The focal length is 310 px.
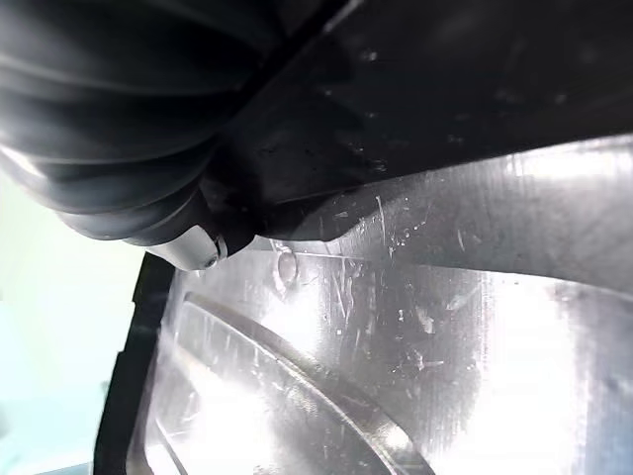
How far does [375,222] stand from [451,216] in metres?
0.019

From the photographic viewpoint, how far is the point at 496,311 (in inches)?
2.67

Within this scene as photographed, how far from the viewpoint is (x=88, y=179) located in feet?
0.197

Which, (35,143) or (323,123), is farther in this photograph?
(323,123)

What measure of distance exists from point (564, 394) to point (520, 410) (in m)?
0.016

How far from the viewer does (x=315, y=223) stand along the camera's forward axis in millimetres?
98

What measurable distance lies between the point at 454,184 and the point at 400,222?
0.015m

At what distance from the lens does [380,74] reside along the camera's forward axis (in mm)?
55

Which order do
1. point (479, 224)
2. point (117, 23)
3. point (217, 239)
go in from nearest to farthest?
point (117, 23) → point (479, 224) → point (217, 239)

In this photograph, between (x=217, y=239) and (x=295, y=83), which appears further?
(x=217, y=239)

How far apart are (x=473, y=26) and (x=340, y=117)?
2.6 cm

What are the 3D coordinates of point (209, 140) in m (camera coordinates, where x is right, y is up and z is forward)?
(-0.021, 0.026, 0.071)

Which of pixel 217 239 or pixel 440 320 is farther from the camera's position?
pixel 217 239

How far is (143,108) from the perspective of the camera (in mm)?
52

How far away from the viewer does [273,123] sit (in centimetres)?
7.9

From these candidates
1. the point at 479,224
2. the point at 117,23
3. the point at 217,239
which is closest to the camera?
the point at 117,23

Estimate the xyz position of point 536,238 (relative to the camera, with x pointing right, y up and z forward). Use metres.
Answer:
(0.042, 0.002, 0.056)

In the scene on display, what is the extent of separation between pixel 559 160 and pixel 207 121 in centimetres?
6.4

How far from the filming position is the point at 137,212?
73 mm

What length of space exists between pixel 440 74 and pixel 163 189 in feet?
0.194

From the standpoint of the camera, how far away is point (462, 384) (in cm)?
7.3

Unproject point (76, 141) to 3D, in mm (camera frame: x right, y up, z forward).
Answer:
(-35, 18, 49)

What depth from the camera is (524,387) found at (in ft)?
0.202
